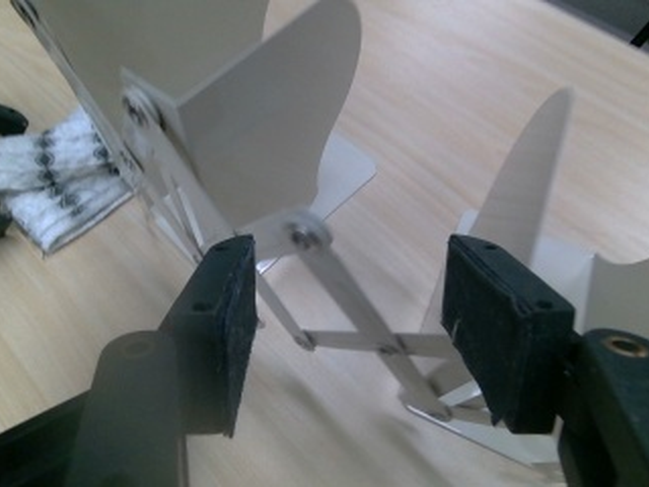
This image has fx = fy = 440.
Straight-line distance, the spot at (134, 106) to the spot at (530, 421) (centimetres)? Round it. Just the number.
13
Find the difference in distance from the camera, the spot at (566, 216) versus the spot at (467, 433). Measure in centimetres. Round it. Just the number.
7
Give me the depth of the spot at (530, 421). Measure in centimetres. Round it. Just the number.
8
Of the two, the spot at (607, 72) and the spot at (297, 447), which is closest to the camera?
spot at (297, 447)
